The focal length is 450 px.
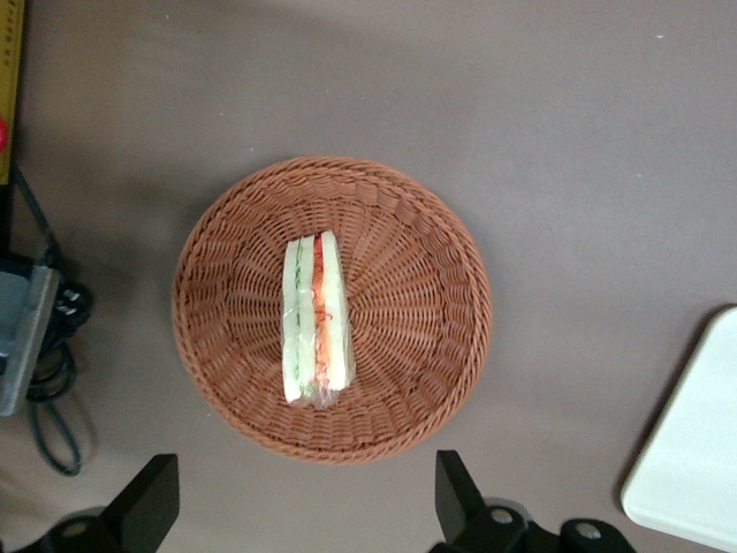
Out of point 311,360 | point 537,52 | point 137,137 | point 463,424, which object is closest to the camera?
point 311,360

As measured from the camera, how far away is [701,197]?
1.395 ft

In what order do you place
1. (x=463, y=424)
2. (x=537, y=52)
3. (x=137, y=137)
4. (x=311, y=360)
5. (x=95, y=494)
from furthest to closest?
1. (x=95, y=494)
2. (x=463, y=424)
3. (x=137, y=137)
4. (x=537, y=52)
5. (x=311, y=360)

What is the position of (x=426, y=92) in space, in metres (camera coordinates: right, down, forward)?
(0.051, -0.176, 0.414)

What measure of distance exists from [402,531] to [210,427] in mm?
252

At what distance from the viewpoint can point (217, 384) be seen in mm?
436

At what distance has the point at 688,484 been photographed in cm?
48.7

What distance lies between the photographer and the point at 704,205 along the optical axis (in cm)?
42.7

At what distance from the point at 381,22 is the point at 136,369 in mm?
431

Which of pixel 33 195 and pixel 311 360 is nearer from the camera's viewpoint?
pixel 311 360

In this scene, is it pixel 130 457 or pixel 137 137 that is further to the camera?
pixel 130 457

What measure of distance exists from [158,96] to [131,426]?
1.165 ft

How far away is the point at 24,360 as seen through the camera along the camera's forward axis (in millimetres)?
401

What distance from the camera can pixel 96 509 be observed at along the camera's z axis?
0.525 m

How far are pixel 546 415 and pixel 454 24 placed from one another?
40.1cm

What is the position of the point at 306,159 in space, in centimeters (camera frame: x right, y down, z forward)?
(-5.5, -10.4, 37.7)

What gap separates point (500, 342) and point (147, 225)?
1.245 ft

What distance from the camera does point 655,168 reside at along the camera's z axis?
42.1 cm

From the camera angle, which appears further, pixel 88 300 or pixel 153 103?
pixel 88 300

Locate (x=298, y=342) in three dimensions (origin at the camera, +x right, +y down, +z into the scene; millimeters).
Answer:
(-58, 48, 358)

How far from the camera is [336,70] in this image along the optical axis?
0.412m

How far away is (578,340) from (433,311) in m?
0.156

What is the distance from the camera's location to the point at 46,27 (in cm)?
41.2
